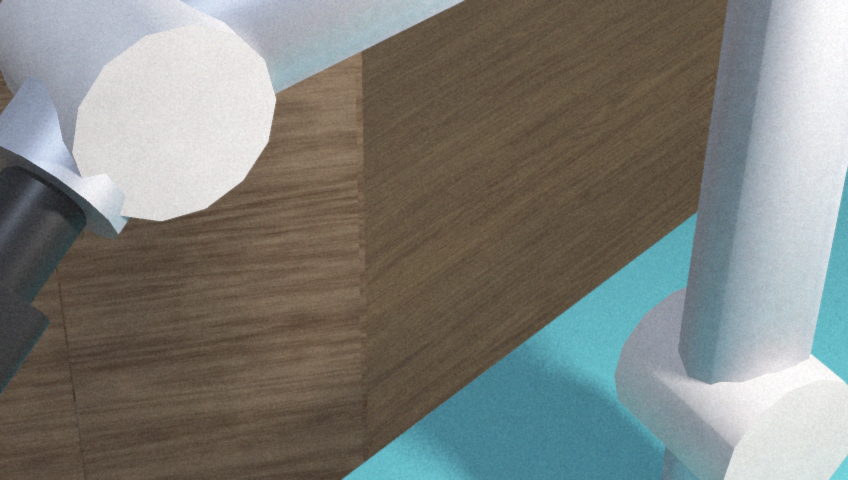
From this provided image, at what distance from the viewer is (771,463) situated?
40.96 inches

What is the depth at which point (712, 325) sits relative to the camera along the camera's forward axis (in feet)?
3.346

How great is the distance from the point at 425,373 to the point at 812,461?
4.484 ft

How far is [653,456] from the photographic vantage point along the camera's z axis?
49.90 inches

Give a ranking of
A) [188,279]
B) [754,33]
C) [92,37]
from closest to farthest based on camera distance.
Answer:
1. [92,37]
2. [754,33]
3. [188,279]

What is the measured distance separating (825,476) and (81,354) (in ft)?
3.603

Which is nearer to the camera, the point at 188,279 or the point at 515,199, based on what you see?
the point at 188,279

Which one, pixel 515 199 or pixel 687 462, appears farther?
pixel 515 199

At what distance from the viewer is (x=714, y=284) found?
100.7 centimetres

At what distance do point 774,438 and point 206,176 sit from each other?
1.256 feet

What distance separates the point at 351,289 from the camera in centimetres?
202.0

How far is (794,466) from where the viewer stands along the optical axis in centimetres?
105.4

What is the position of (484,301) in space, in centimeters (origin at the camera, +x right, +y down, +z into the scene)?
(8.6, 8.7, 254.3)

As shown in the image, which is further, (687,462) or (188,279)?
(188,279)

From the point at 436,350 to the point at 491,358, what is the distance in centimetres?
7.7

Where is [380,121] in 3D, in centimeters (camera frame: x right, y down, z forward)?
(-7.2, -19.6, 295.1)

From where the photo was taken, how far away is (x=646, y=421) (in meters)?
1.090

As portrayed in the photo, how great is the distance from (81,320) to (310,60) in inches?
46.11

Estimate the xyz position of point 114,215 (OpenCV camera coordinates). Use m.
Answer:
(-0.144, -0.011, 0.829)

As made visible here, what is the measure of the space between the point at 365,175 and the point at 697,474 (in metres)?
1.792

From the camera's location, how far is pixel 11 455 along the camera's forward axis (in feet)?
6.686

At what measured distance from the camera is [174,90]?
2.672 feet

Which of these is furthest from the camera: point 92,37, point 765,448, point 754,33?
point 765,448
